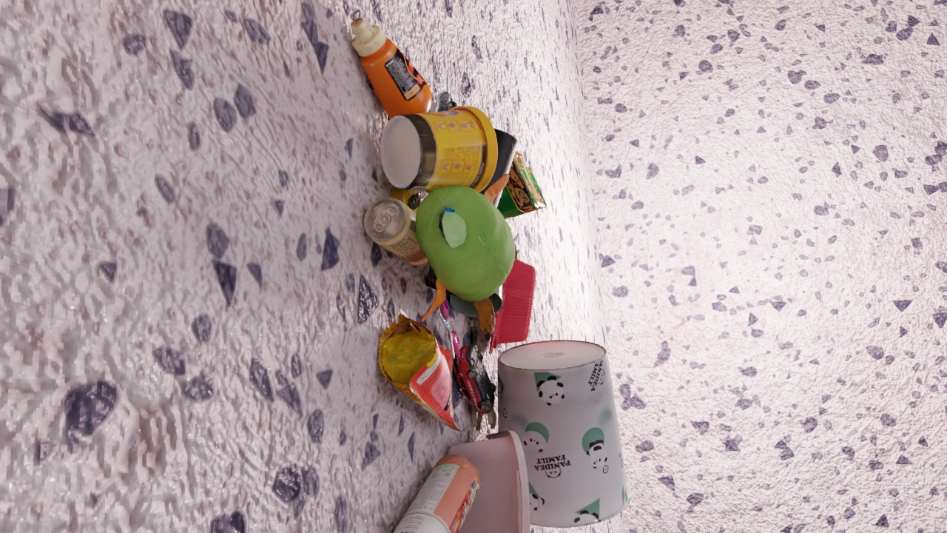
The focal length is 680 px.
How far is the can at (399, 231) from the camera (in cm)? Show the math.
Opposite edges: (362, 221), (427, 258)
True size ≈ 9.3 cm
Size in the image = sqrt((427 - 362)^2 + (258 - 221)^2) = 75 px
Distance = focal length * true size / size in the image = 680 * 9.3 / 75 = 84.3 cm
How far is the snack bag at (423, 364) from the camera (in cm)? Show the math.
Opposite edges: (401, 312), (459, 430)
True size ≈ 17.2 cm
Size in the image = sqrt((459 - 401)^2 + (430 - 312)^2) = 131 px
Distance = focal length * true size / size in the image = 680 * 17.2 / 131 = 89.3 cm
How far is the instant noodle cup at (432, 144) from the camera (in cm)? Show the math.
Opposite edges: (380, 150), (499, 150)
True size ≈ 15.5 cm
Size in the image = 499 - 380 = 119 px
Distance = focal length * true size / size in the image = 680 * 15.5 / 119 = 88.6 cm
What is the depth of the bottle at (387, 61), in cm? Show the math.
Opposite edges: (360, 17), (412, 113)
True size ≈ 14.0 cm
Size in the image = sqrt((412 - 360)^2 + (113 - 17)^2) = 109 px
Distance = focal length * true size / size in the image = 680 * 14.0 / 109 = 87.3 cm
